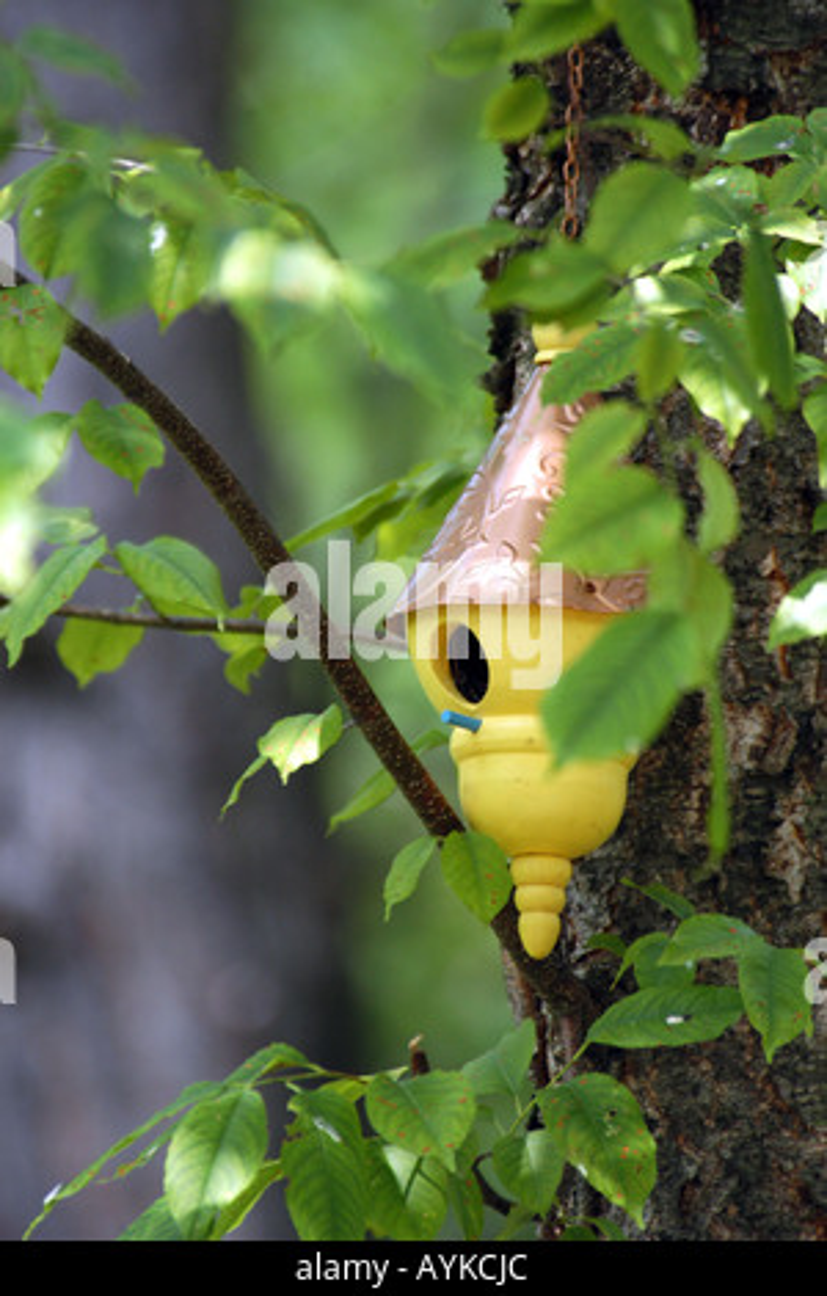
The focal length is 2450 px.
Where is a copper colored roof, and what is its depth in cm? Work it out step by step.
Location: (514, 522)
Opposite edges: (489, 602), (544, 365)
Size in the image = √((544 - 489)² + (602 - 365)²) = 243 px
Physical size ≈ 12.6 cm
Distance = focal length × physical size / size in the image = 2450 × 12.6 / 243 = 127.0 cm
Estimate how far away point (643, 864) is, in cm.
134.0
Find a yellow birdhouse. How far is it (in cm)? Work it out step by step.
Location: (516, 657)
Opposite edges: (533, 955), (538, 332)
Size in the image = √((538 - 533)² + (955 - 332)²) = 623 px
Physical size ≈ 31.6 cm
Distance = focal length × physical size / size in the image = 2450 × 31.6 / 623 = 124.3 cm
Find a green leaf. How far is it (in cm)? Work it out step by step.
Location: (130, 1142)
Opposite edges: (26, 1231), (219, 1082)
Size in the image = √((219 - 26)² + (1231 - 1082)²) = 244 px
Physical size ≈ 11.6 cm
Distance = focal length × physical size / size in the image = 2450 × 11.6 / 244 = 116.5 cm
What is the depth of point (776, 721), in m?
1.326
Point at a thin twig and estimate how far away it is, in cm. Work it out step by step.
Location: (271, 558)
Opposite edges: (23, 277), (458, 828)
Size in the image = √((458 - 23)² + (828 - 277)²) = 702 px
Physical size ≈ 33.4 cm
Distance = focal length × physical size / size in the image = 2450 × 33.4 / 702 = 116.6 cm
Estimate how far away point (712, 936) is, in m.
1.143
